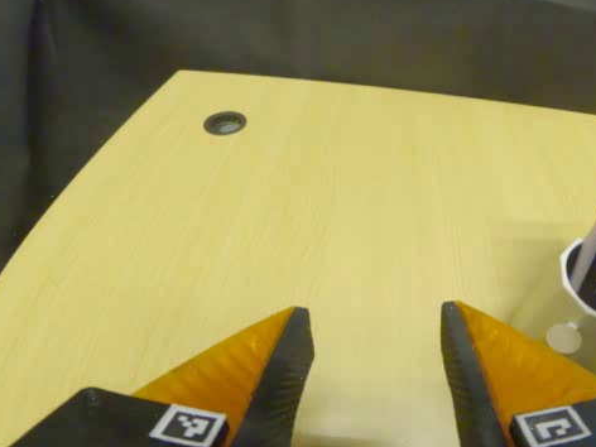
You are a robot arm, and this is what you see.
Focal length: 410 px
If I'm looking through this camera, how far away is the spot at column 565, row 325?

22 centimeters

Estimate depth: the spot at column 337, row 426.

28 centimeters

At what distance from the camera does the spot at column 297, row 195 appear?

45 centimeters

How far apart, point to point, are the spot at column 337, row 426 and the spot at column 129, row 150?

45 centimeters

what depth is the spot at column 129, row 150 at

52 centimeters

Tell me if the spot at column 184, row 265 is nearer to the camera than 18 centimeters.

No

